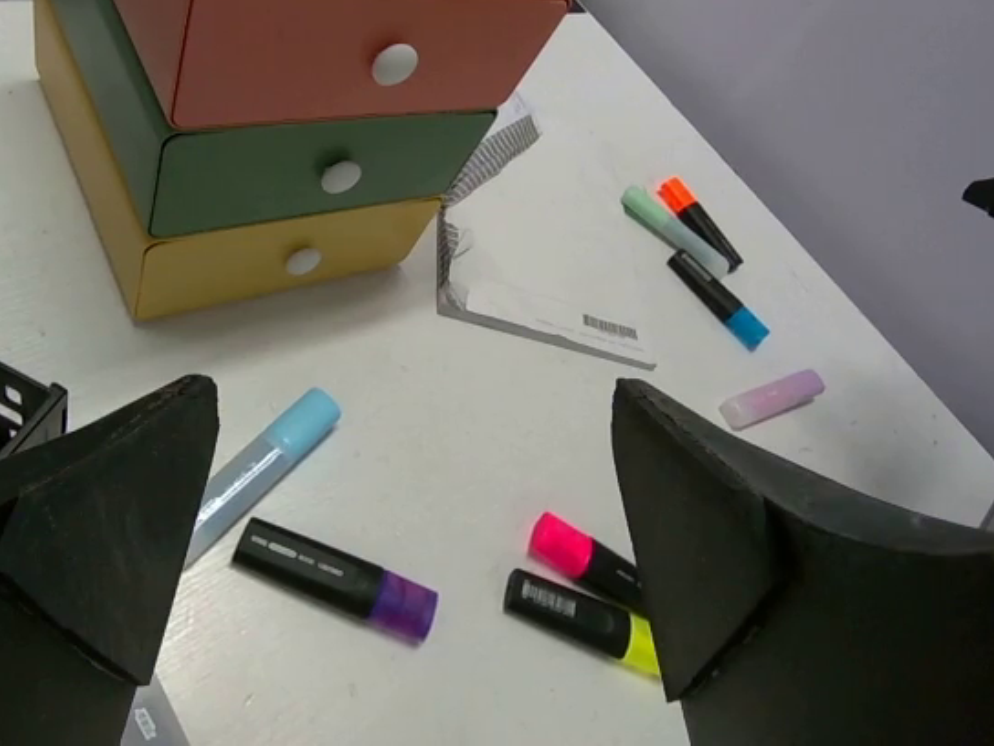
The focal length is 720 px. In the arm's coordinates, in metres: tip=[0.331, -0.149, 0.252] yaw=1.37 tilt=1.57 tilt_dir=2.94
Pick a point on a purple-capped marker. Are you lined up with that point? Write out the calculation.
Purple-capped marker: at (362, 589)
Where the gripper would land if lowered vertically: (205, 658)
Offset right in the image ≈ 0.066 m
Offset up in the image ≈ 0.035 m
Image right, in the arm's axes = (cos(yaw), sin(yaw)) = (cos(1.37), sin(1.37)) = (0.199, 0.980)
Image up, in the arm's axes = (-sin(yaw), cos(yaw)) = (-0.980, 0.199)
Move = offset right · image right + offset up · image up = 0.066 · (0.199, 0.980) + 0.035 · (-0.980, 0.199) = (-0.021, 0.072) m
Target = tip + move = (0.331, -0.149) + (-0.021, 0.072) = (0.310, -0.077) m
Distance to move = √((-0.021)² + 0.072²) = 0.075 m
Lined up (within 0.02 m)? 0.075 ≥ 0.02, so no
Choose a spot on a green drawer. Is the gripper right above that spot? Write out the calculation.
Green drawer: at (196, 180)
Where the gripper would land if lowered vertically: (205, 658)
Offset right in the image ≈ -0.060 m
Offset up in the image ≈ 0.165 m
Image right, in the arm's axes = (cos(yaw), sin(yaw)) = (cos(1.37), sin(1.37)) = (0.199, 0.980)
Image up, in the arm's axes = (-sin(yaw), cos(yaw)) = (-0.980, 0.199)
Move = offset right · image right + offset up · image up = -0.060 · (0.199, 0.980) + 0.165 · (-0.980, 0.199) = (-0.174, -0.026) m
Target = tip + move = (0.331, -0.149) + (-0.174, -0.026) = (0.157, -0.175) m
Distance to move = √((-0.174)² + (-0.026)²) = 0.176 m
Lined up (within 0.02 m)? 0.176 ≥ 0.02, so no
